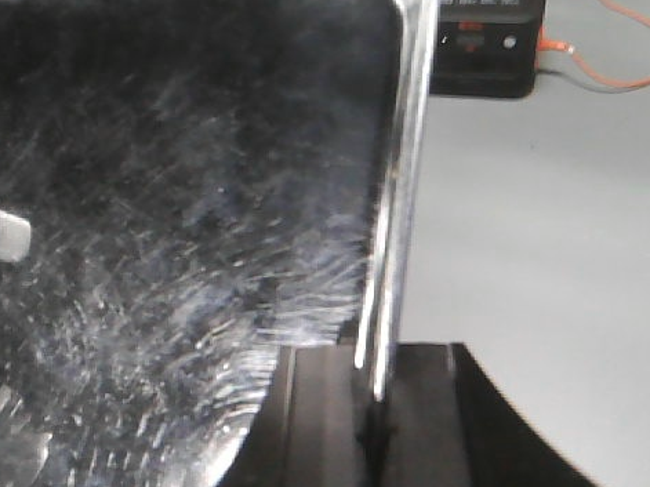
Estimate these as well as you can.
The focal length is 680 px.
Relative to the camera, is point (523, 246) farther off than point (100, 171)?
yes

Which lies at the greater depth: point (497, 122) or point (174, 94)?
point (497, 122)

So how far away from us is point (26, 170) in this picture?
7.6 in

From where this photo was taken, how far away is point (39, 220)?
7.2 in

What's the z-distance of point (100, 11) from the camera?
8.1 in

